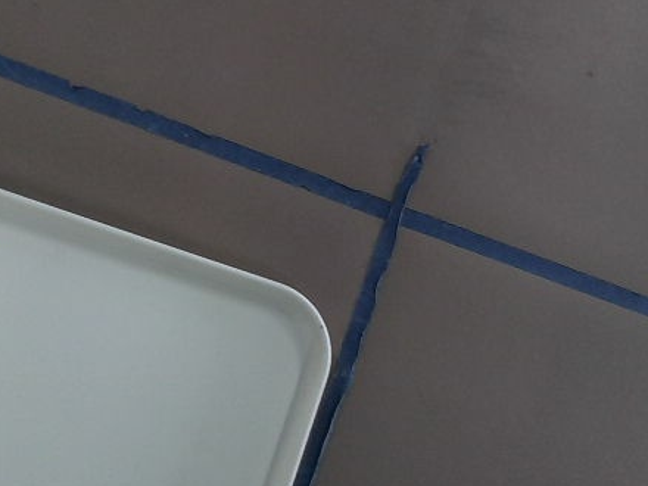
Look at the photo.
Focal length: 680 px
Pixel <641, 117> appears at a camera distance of 378 millimeters.
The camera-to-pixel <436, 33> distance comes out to 363 millimeters.
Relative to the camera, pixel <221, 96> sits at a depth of 338 millimeters.
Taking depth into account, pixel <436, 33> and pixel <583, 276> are 149 millimeters apart.
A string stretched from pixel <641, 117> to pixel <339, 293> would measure 195 millimeters.
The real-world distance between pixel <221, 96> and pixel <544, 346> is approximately 205 millimeters.
